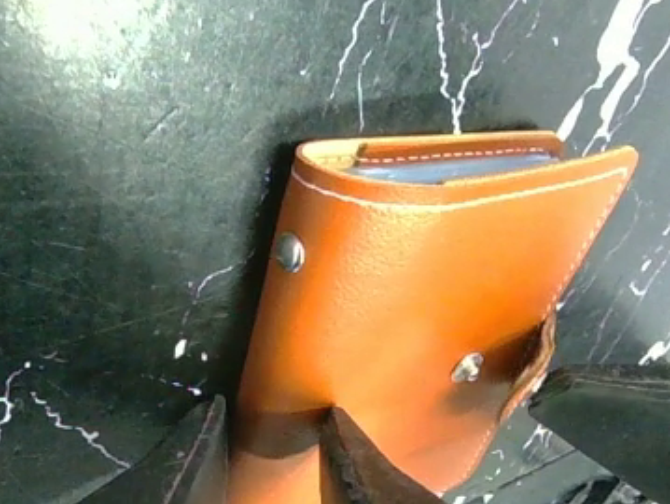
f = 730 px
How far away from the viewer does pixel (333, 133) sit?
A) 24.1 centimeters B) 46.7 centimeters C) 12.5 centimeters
C
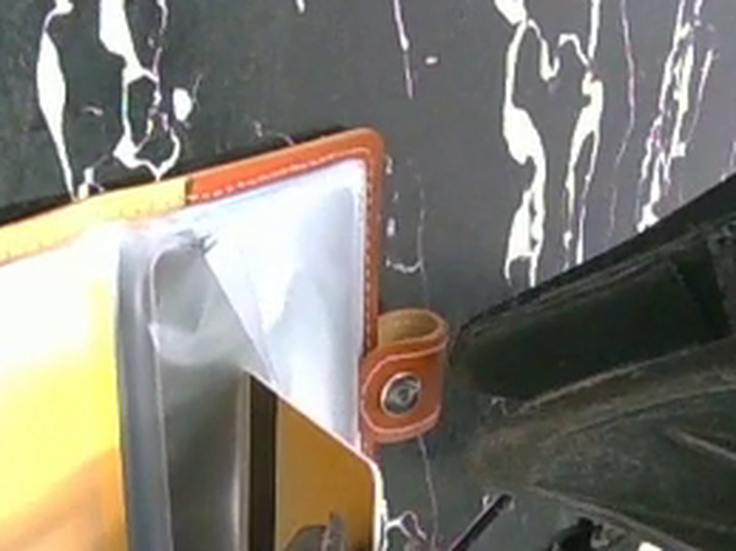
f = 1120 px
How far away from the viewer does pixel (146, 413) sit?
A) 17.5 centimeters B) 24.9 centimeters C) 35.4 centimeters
A
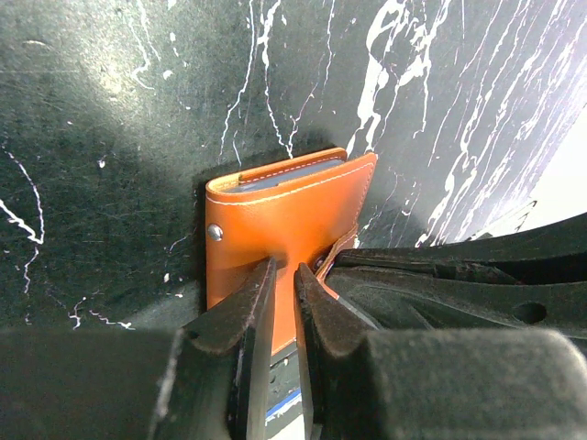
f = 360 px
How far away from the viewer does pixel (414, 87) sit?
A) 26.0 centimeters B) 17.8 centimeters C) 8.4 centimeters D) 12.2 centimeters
B
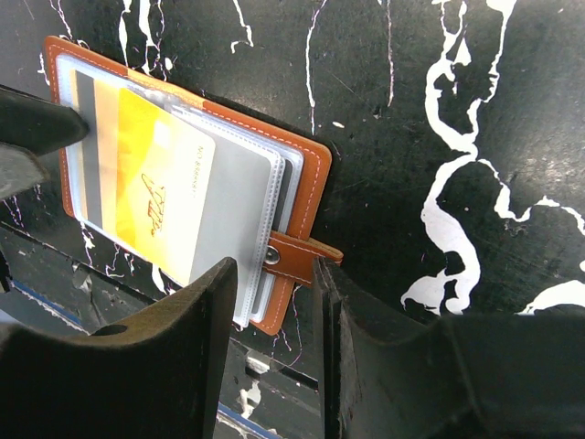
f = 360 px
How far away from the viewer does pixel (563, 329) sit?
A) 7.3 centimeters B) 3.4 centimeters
B
